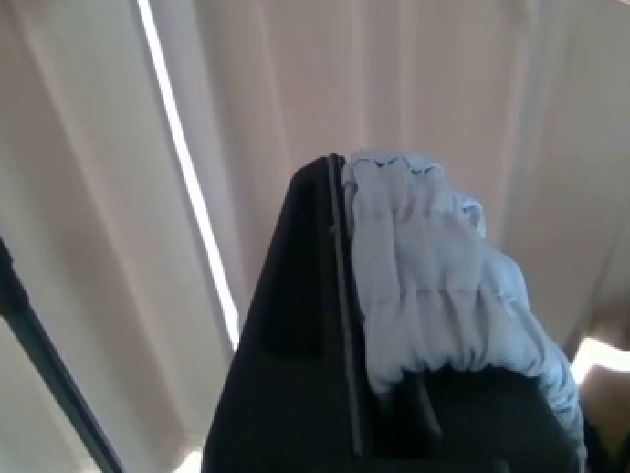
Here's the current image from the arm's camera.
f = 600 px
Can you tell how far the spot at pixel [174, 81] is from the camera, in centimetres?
55.8 cm

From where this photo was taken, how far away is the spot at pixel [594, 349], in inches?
46.8 in

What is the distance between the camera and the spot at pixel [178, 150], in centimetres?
61.9 cm

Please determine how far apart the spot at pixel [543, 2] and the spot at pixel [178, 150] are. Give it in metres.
0.420 m

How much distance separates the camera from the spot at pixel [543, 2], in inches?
24.8 in

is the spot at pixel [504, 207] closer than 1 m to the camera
Yes

